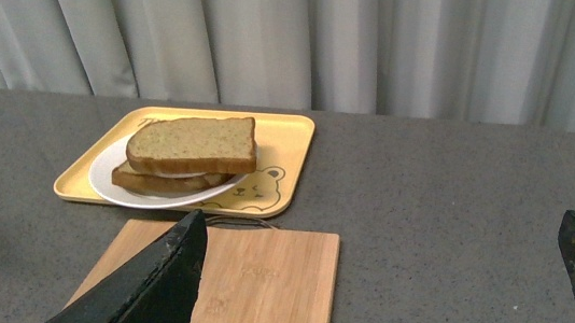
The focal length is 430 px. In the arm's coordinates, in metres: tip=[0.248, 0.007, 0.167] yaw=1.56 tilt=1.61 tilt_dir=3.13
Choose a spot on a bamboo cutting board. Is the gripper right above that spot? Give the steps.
Bamboo cutting board: at (263, 308)
Spot straight below the gripper: below the picture
Offset right in the picture ~ -0.083 m
Offset up in the picture ~ 0.179 m
Picture right, in the arm's axes = (cos(yaw), sin(yaw)) = (cos(1.56), sin(1.56)) = (0.011, 1.000)
Picture up, in the arm's axes = (-sin(yaw), cos(yaw)) = (-1.000, 0.011)
Move = offset right * picture right + offset up * picture up = -0.083 * (0.011, 1.000) + 0.179 * (-1.000, 0.011) = (-0.180, -0.081) m
Goal = tip + move = (0.248, 0.007) + (-0.180, -0.081) = (0.068, -0.074) m
Length of the move = sqrt((-0.180)**2 + (-0.081)**2) = 0.197 m
Lined up (within 0.02 m)? 0.197 >= 0.02, so no
